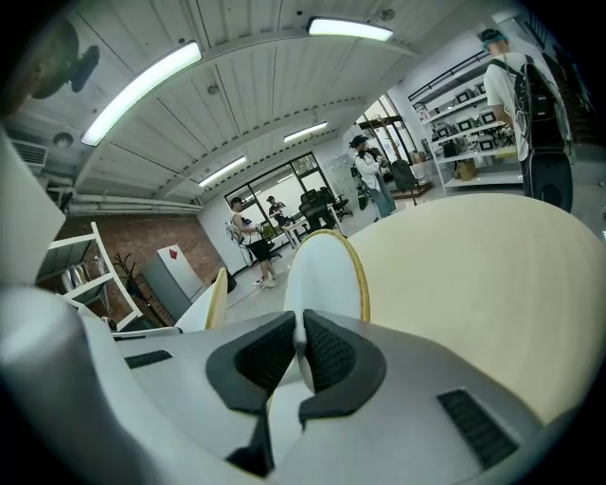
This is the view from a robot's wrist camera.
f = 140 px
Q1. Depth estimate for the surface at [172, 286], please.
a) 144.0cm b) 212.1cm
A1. b)

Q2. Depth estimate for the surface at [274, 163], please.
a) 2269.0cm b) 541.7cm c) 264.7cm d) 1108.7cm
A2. b)

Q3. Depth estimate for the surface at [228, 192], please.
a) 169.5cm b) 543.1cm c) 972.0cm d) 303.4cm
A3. b)

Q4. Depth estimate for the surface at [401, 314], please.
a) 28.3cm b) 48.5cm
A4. a)

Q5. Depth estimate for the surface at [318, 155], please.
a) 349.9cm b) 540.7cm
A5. b)

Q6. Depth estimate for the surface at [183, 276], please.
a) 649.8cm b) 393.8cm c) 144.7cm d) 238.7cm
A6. d)

